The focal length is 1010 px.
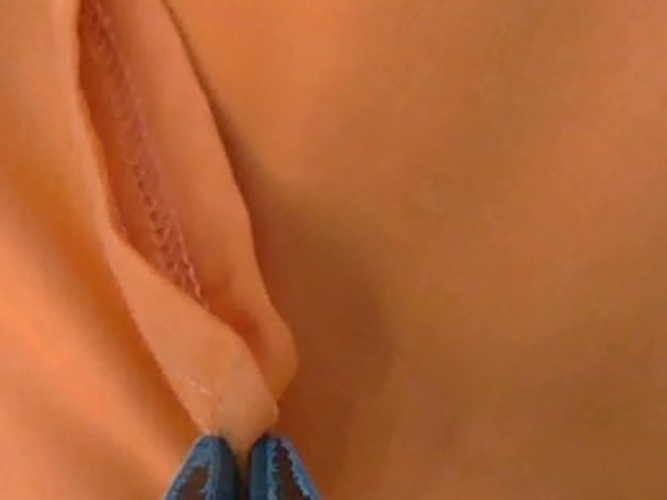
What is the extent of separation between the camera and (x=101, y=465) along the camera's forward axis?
0.589 ft

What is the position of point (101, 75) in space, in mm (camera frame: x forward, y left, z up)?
(188, 44, 32)

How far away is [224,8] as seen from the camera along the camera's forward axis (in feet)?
0.58

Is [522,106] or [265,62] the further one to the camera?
[265,62]

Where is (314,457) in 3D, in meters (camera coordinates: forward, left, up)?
(0.163, 0.003, -0.034)

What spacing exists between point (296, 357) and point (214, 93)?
1.94 inches

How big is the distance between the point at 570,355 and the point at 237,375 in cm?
5.2

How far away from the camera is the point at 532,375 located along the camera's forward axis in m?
0.15

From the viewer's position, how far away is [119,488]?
0.18 metres

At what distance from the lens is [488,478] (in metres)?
0.15

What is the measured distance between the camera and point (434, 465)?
153 millimetres

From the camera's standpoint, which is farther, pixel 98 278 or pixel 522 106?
pixel 98 278

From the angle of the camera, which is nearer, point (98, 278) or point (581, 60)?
point (581, 60)

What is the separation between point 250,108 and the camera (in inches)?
6.86

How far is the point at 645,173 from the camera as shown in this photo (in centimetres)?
14.2

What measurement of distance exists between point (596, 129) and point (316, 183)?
4.5cm

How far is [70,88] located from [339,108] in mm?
55

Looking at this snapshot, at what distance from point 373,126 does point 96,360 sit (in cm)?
6.6

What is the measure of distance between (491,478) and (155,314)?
0.06 m

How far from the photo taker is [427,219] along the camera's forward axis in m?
0.16

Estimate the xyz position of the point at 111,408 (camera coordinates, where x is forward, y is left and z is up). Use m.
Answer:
(0.178, 0.040, -0.029)
